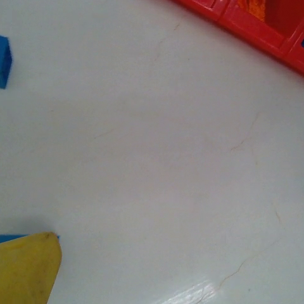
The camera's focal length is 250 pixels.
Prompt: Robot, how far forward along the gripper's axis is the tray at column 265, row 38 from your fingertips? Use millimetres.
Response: About 325 mm, forward only.

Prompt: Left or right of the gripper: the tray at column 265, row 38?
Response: I'd say right.

